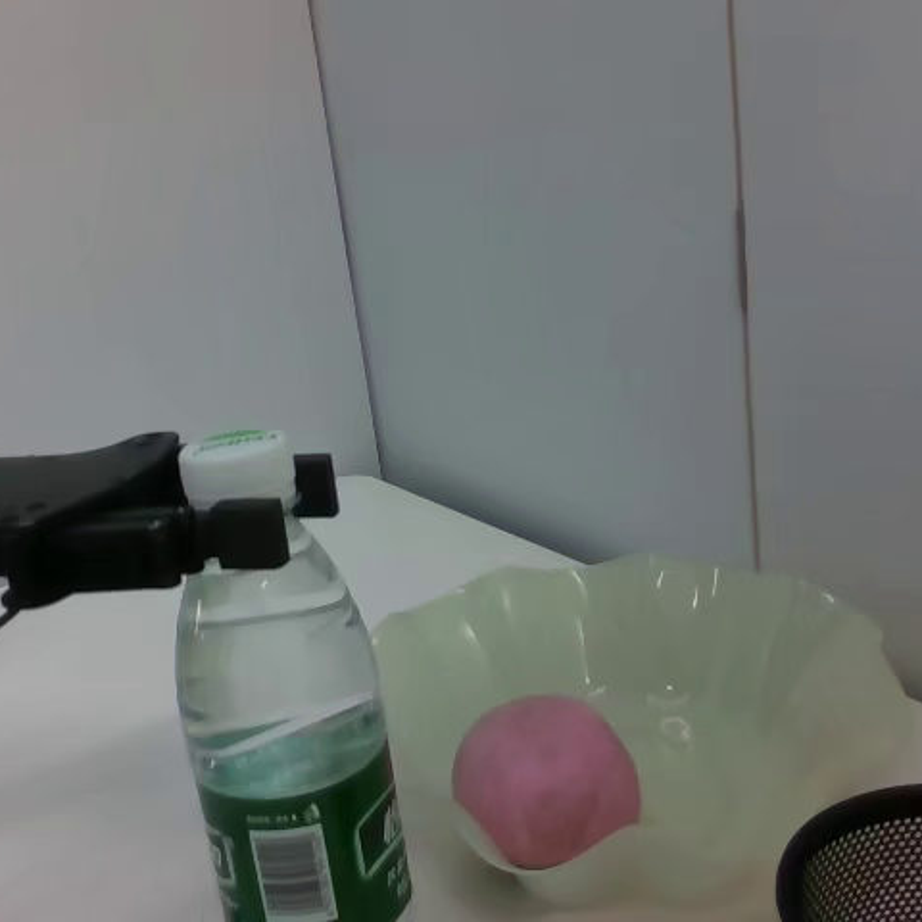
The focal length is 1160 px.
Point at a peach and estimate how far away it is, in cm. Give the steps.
Pixel: (550, 776)
Edges: (473, 818), (617, 737)
Size in the image = √((617 - 473)² + (818 - 737)²) = 165 px
Physical size ≈ 5.9 cm
Distance = focal length · physical size / size in the image = 1160 · 5.9 / 165 = 41.5 cm
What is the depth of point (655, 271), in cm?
58.0
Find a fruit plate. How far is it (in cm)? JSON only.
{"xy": [750, 634], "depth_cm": 49.5}
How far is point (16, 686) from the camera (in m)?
0.643
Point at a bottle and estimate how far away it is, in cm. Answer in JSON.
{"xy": [283, 738], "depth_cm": 33.3}
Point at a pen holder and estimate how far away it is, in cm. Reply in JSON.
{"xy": [865, 853], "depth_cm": 28.1}
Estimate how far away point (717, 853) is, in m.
0.414
